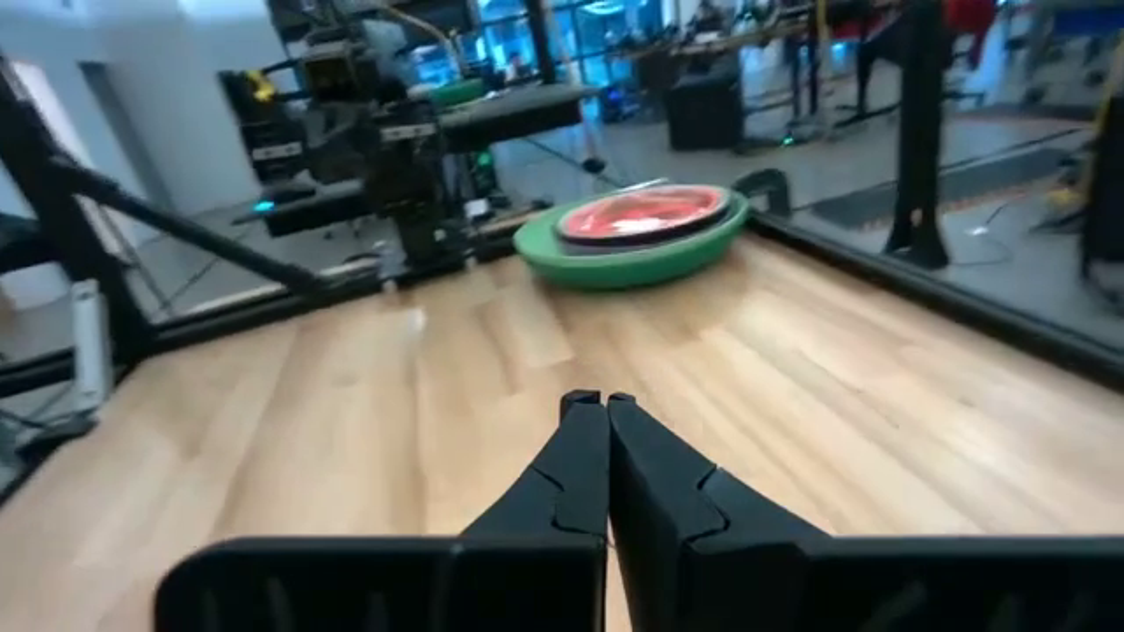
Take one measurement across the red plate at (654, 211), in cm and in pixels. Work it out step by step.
Real span: about 17.7 cm
Edges: (558, 228), (726, 198)
Span in pixels = sqrt((726 - 558)^2 + (228 - 198)^2) = 171 px
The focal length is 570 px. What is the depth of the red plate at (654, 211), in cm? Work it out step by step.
Distance from the camera = focal length * real span / span in pixels = 570 * 17.7 / 171 = 59.0 cm
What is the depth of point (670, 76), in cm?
527.9
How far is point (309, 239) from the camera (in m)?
1.184
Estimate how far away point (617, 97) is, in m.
5.402
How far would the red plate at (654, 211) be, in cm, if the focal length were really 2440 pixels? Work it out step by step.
Distance from the camera = focal length * real span / span in pixels = 2440 * 17.7 / 171 = 252.6 cm
